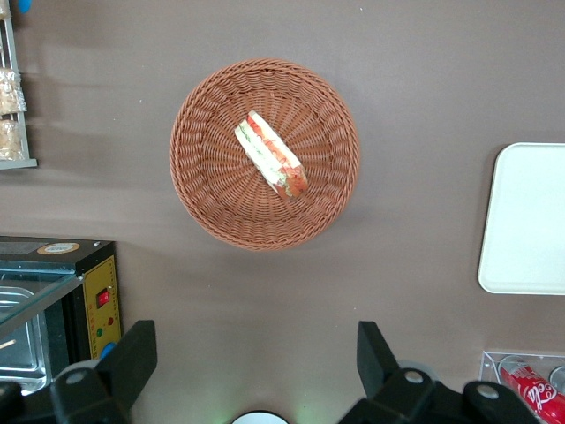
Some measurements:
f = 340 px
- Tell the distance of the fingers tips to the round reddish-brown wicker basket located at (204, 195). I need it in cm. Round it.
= 44
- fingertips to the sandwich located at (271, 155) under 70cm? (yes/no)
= Yes.
